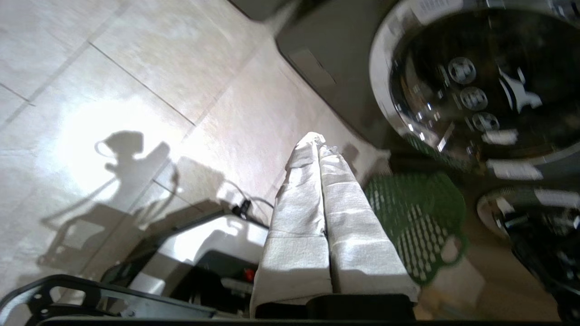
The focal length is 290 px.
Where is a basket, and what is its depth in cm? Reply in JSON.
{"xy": [417, 226], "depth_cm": 124.4}
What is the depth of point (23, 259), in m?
0.72
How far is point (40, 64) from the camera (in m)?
0.73
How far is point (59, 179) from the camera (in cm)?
75.4
